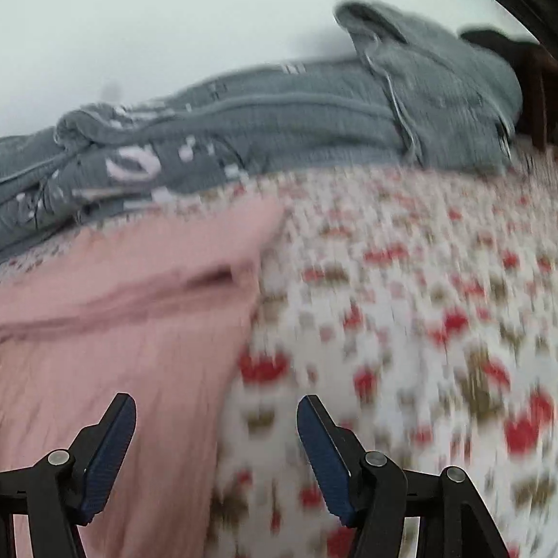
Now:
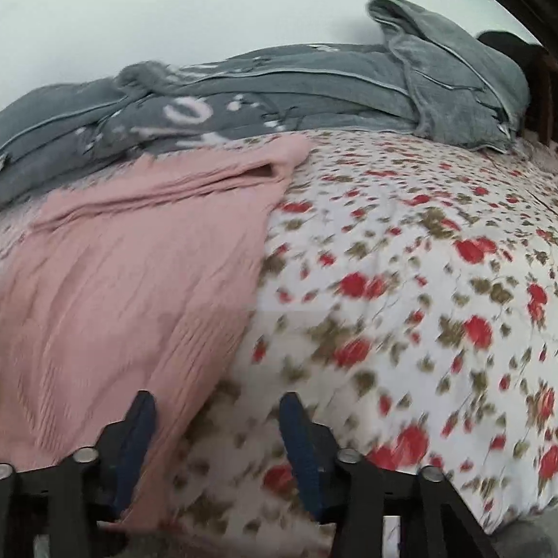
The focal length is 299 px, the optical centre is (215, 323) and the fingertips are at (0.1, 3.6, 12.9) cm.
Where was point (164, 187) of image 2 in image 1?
[92, 304]
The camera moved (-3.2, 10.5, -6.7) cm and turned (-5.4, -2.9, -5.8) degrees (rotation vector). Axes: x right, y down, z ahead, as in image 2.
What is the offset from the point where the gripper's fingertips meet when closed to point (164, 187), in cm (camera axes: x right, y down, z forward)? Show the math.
Same point in image 1: (92, 304)
Lens distortion: too large to triangulate
Depth: about 30.6 cm
Right of the camera: about -5.7 cm
Down from the camera: about -15.2 cm
Offset = (right, down, depth) - fingertips = (-5.7, -15.2, 30.6) - (0.1, 3.6, 12.9) = (-5.8, -18.8, 17.7) cm
Between the fingers? no
